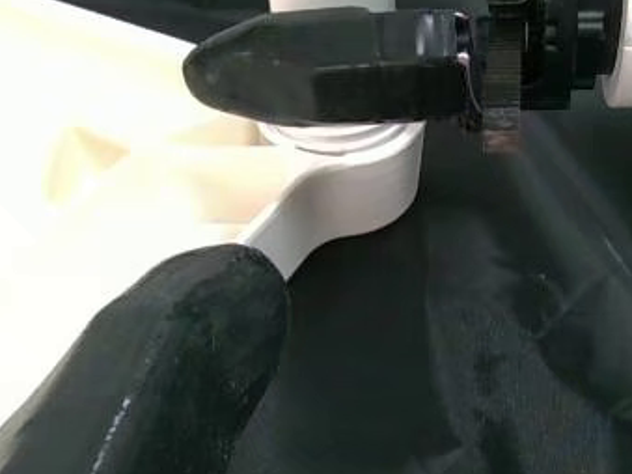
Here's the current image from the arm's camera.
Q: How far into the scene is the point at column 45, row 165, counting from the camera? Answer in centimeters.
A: 27.8 cm
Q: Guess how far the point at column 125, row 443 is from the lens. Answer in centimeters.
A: 6.4 cm
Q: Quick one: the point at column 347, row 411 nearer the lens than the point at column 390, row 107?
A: nope
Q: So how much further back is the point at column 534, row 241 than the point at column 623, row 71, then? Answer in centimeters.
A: 9.8 cm
